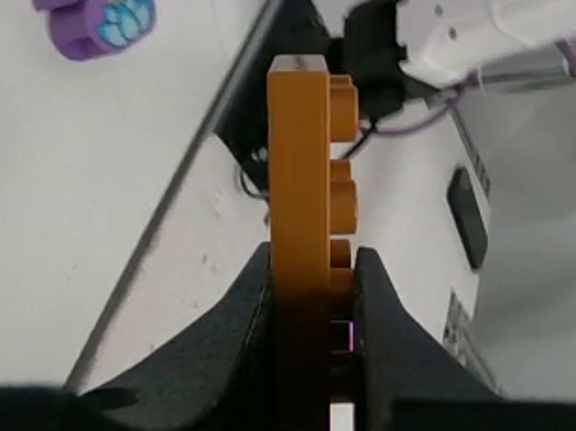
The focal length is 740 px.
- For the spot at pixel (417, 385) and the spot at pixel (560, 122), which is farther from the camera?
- the spot at pixel (560, 122)
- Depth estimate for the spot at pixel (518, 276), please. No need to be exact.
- 143 cm
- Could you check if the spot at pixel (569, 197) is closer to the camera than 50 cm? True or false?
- false
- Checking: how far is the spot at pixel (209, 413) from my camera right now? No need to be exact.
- 7 cm
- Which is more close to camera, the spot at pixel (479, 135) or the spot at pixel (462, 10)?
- the spot at pixel (462, 10)
